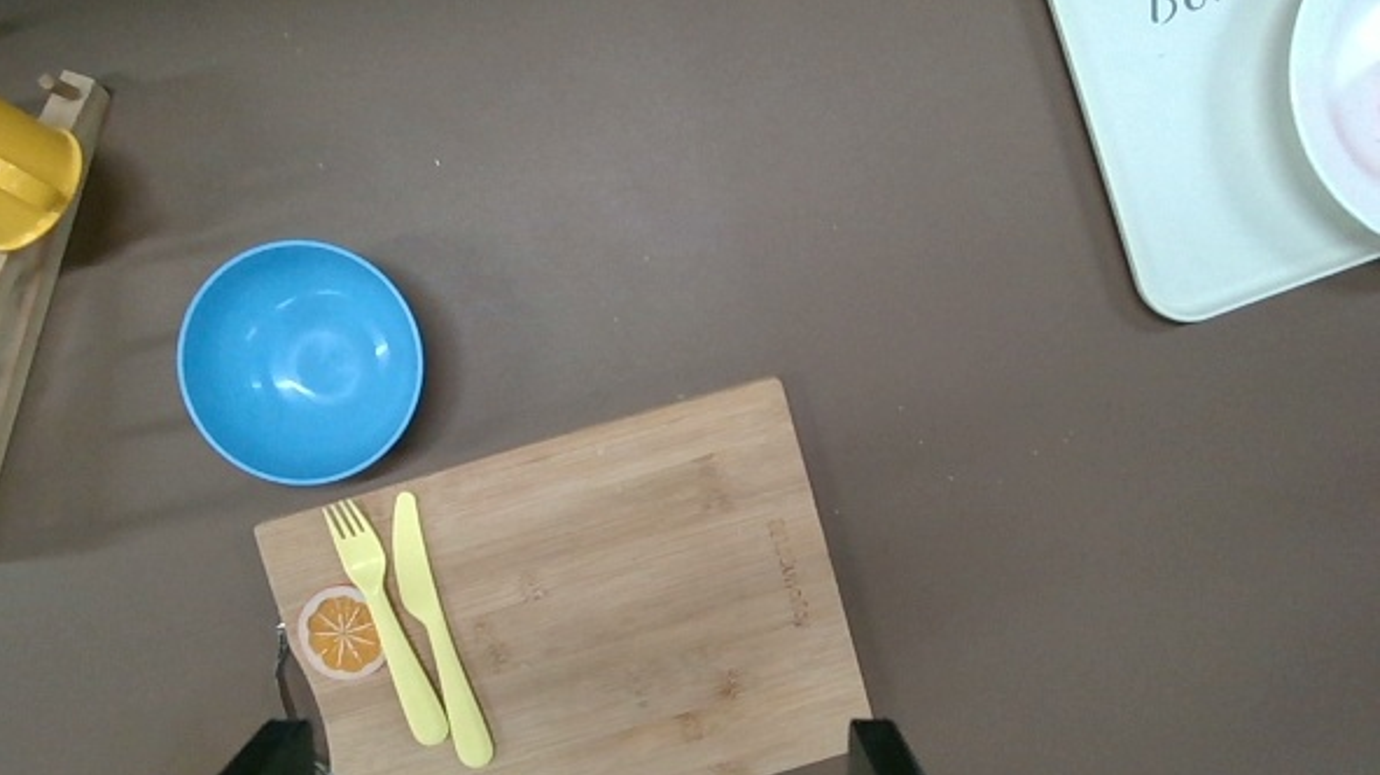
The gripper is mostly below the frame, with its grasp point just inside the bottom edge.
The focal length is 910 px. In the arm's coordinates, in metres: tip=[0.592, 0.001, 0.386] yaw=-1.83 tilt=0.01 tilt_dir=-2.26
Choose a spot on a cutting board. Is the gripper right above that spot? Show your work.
Cutting board: at (636, 575)
Spot straight below the gripper: (618, 443)
Offset right in the image ≈ 0.009 m
Offset up in the image ≈ -0.079 m
Image right, in the arm's axes = (cos(yaw), sin(yaw)) = (cos(-1.83), sin(-1.83)) = (-0.256, -0.967)
Image up, in the arm's axes = (-sin(yaw), cos(yaw)) = (0.967, -0.256)
Move = offset right × image right + offset up × image up = 0.009 × (-0.256, -0.967) + (-0.079) × (0.967, -0.256) = (-0.079, 0.012) m
New position = tip + move = (0.592, 0.001) + (-0.079, 0.012) = (0.513, 0.013) m
Distance to move = √((-0.079)² + 0.012²) = 0.080 m
Lined up (within 0.02 m)? 0.080 ≥ 0.02, so no
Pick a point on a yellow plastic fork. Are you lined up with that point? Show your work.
Yellow plastic fork: at (356, 538)
Spot straight below the gripper: (618, 443)
Offset right in the image ≈ -0.158 m
Offset up in the image ≈ -0.052 m
Image right, in the arm's axes = (cos(yaw), sin(yaw)) = (cos(-1.83), sin(-1.83)) = (-0.256, -0.967)
Image up, in the arm's axes = (-sin(yaw), cos(yaw)) = (0.967, -0.256)
Move = offset right × image right + offset up × image up = -0.158 × (-0.256, -0.967) + (-0.052) × (0.967, -0.256) = (-0.010, 0.166) m
New position = tip + move = (0.592, 0.001) + (-0.010, 0.166) = (0.582, 0.167) m
Distance to move = √((-0.010)² + 0.166²) = 0.166 m
Lined up (within 0.02 m)? 0.166 ≥ 0.02, so no
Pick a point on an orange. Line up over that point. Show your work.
Orange: at (339, 638)
Spot straight below the gripper: (618, 443)
Offset right in the image ≈ -0.171 m
Offset up in the image ≈ -0.113 m
Image right, in the arm's axes = (cos(yaw), sin(yaw)) = (cos(-1.83), sin(-1.83)) = (-0.256, -0.967)
Image up, in the arm's axes = (-sin(yaw), cos(yaw)) = (0.967, -0.256)
Move = offset right × image right + offset up × image up = -0.171 × (-0.256, -0.967) + (-0.113) × (0.967, -0.256) = (-0.065, 0.194) m
New position = tip + move = (0.592, 0.001) + (-0.065, 0.194) = (0.527, 0.195) m
Distance to move = √((-0.065)² + 0.194²) = 0.205 m
Already lined up (within 0.02 m)? 0.205 ≥ 0.02, so no
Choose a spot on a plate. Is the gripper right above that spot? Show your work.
Plate: at (297, 346)
Spot straight below the gripper: (618, 443)
Offset right in the image ≈ -0.188 m
Offset up in the image ≈ 0.063 m
Image right, in the arm's axes = (cos(yaw), sin(yaw)) = (cos(-1.83), sin(-1.83)) = (-0.256, -0.967)
Image up, in the arm's axes = (-sin(yaw), cos(yaw)) = (0.967, -0.256)
Move = offset right × image right + offset up × image up = -0.188 × (-0.256, -0.967) + 0.063 × (0.967, -0.256) = (0.109, 0.166) m
New position = tip + move = (0.592, 0.001) + (0.109, 0.166) = (0.701, 0.167) m
Distance to move = √(0.109² + 0.166²) = 0.199 m
Lined up (within 0.02 m)? 0.199 ≥ 0.02, so no
